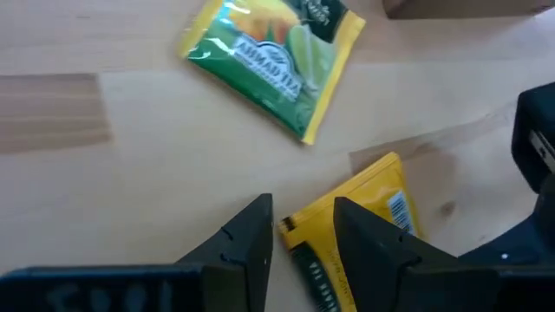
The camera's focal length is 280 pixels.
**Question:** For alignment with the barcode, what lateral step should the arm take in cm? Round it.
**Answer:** right: 5 centimetres

